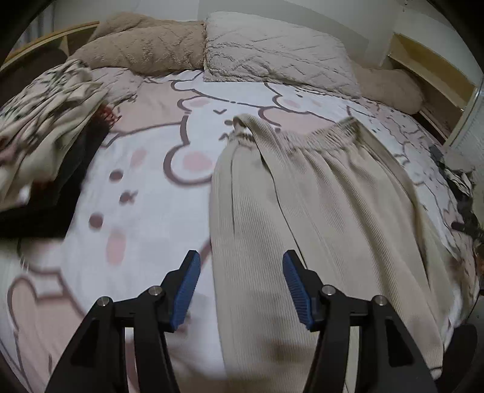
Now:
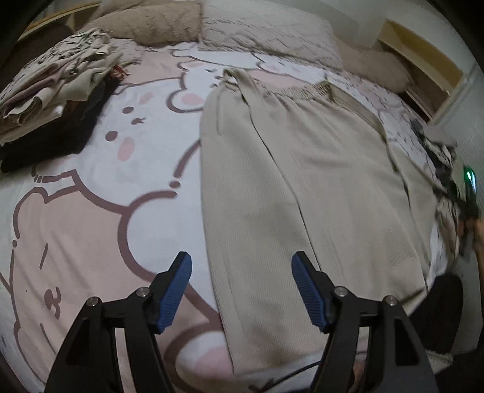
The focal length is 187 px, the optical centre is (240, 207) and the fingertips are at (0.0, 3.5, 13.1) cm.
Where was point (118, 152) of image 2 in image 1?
[106, 251]
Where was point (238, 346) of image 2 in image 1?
out of view
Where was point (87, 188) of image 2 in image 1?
[78, 302]
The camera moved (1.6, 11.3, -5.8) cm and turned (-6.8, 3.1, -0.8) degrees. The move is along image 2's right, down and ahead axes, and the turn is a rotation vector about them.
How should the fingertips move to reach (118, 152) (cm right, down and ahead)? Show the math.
Match in image 1: (106, 251)
Lens distortion: too large to triangulate
Depth ≈ 23.6 cm
Right of the camera ≈ -18.9 cm
Down from the camera ≈ -8.5 cm
Offset = (right, down, depth) − fingertips = (-18.9, -8.5, 23.6) − (0.0, 3.5, 13.1) = (-18.9, -12.0, 10.5) cm
Would the fingertips close on that exact spot? no
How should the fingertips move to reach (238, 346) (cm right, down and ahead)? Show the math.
Match in image 1: out of view, so can't triangulate
Depth ≈ 15.4 cm
Right of the camera ≈ -0.2 cm
Down from the camera ≈ 14.3 cm
Offset = (right, down, depth) − fingertips = (-0.2, 14.3, 15.4) − (0.0, 3.5, 13.1) = (-0.2, 10.8, 2.3) cm
Would the fingertips close on that exact spot? no
